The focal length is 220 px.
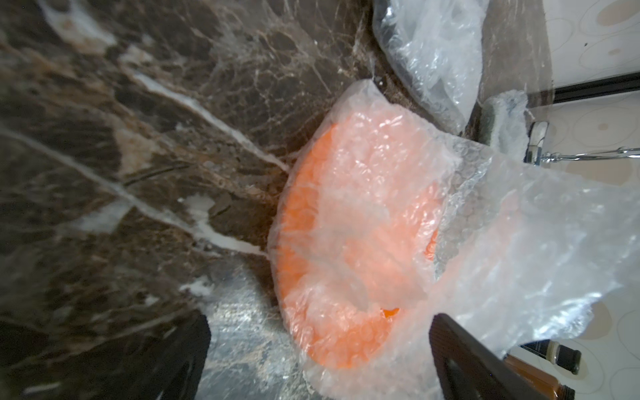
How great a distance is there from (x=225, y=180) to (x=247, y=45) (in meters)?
0.06

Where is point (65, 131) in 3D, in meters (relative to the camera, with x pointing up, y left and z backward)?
(0.020, 0.077, -0.068)

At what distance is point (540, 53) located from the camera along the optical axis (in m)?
0.47

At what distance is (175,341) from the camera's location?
0.253 feet

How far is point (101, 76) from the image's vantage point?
2.84 inches

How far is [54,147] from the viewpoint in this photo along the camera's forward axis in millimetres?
67

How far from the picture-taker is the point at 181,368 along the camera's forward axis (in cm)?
7.8

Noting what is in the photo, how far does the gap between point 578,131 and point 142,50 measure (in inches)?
37.49

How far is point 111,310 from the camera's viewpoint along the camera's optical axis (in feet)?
0.26

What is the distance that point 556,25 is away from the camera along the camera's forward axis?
19.58 inches

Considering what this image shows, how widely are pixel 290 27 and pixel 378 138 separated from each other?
6.7cm

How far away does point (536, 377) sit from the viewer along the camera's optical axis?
0.46m

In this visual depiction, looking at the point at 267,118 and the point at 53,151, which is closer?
the point at 53,151

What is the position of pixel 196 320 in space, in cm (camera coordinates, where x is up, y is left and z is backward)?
(-4.5, 4.8, -8.9)

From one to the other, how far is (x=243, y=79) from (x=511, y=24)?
1.425 ft
